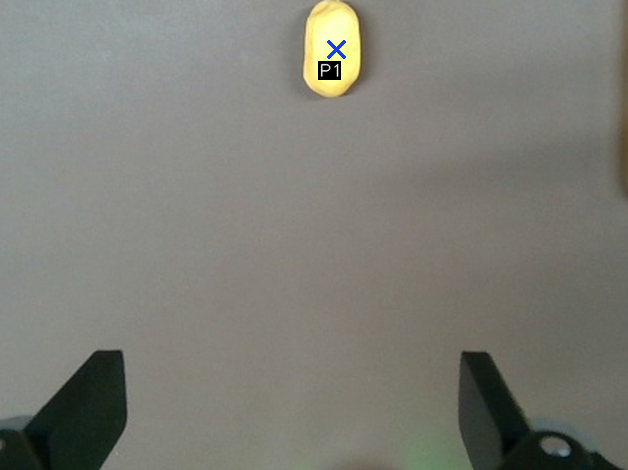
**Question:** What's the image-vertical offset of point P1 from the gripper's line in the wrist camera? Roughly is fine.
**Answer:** It's 14 centimeters up.

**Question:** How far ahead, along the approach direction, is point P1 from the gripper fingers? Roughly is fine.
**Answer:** Around 38 centimeters forward.

